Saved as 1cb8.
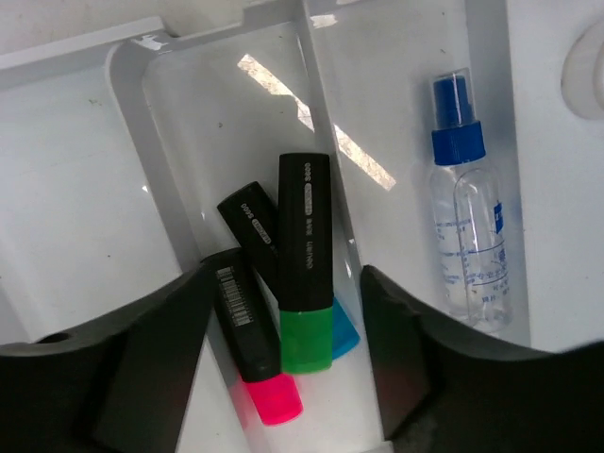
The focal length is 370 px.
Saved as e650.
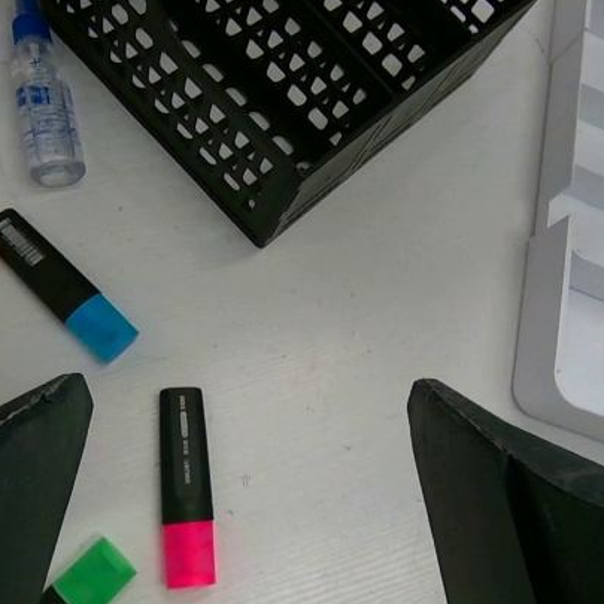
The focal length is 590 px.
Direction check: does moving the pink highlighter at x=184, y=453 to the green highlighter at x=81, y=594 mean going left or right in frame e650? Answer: Left
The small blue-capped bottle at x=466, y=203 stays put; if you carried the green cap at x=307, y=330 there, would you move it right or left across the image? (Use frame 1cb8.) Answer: Right
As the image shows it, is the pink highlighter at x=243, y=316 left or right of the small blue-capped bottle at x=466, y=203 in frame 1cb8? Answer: Left
